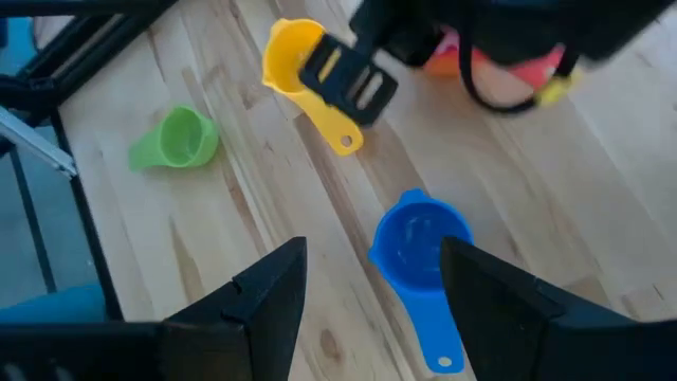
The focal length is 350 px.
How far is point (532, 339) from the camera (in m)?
0.06
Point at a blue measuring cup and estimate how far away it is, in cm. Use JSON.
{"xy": [421, 220], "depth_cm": 30.4}
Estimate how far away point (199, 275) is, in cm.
39.2
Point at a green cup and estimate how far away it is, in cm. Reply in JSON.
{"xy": [177, 146], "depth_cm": 39.2}
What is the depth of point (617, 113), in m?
0.26
